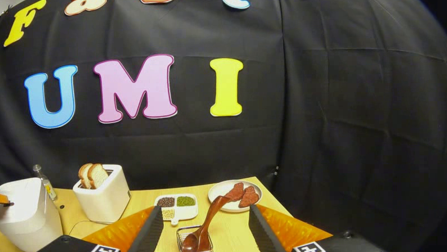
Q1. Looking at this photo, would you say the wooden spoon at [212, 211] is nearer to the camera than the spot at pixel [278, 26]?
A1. Yep

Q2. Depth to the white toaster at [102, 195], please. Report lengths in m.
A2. 0.411 m

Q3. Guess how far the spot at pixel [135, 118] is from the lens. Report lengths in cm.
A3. 71.6 cm

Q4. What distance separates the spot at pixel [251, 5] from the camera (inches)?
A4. 33.2 in

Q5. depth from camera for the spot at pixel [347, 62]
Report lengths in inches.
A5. 27.1 in

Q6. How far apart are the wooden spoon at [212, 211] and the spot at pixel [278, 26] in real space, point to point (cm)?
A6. 115.5 cm

